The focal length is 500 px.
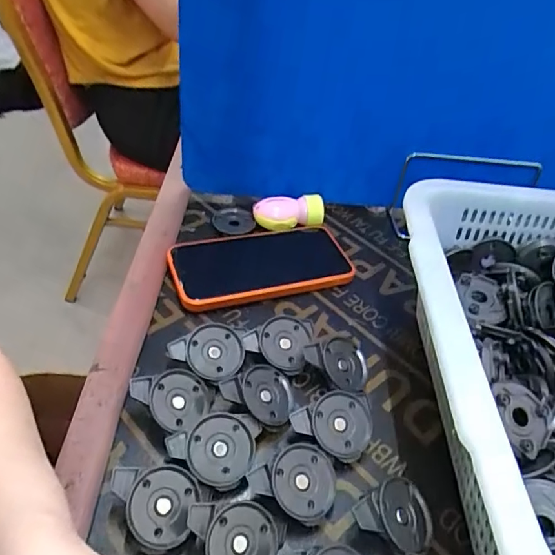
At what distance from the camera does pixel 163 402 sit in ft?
1.09

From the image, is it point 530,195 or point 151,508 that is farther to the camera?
point 530,195

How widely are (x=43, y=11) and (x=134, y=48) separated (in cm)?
21.9

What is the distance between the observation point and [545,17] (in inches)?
10.87

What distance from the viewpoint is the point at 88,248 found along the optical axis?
4.457ft

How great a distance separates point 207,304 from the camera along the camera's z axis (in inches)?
16.31

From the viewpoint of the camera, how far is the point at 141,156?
1.35m

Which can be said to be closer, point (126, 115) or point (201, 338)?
point (201, 338)

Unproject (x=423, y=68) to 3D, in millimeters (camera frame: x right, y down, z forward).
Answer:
(82, -117, 278)

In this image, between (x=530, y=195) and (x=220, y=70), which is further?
(x=220, y=70)

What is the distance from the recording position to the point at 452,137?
43.1 centimetres

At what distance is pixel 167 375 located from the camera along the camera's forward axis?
0.34 metres

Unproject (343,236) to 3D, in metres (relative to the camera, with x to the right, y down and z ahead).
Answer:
(0.070, -0.043, 0.527)

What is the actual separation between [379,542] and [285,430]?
8.9cm

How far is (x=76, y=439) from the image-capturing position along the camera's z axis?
0.32m

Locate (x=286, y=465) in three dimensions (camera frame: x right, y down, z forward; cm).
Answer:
(0.5, 11.5, 30.3)

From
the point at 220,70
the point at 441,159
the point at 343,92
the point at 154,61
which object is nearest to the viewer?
the point at 343,92

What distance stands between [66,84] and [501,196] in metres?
1.11

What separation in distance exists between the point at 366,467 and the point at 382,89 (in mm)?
248

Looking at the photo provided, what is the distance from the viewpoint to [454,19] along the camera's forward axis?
8.37 inches

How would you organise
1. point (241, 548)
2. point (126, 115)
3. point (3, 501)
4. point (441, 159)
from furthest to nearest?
point (126, 115), point (441, 159), point (241, 548), point (3, 501)

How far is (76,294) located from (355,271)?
1153 mm

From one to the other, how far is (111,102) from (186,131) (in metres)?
0.76
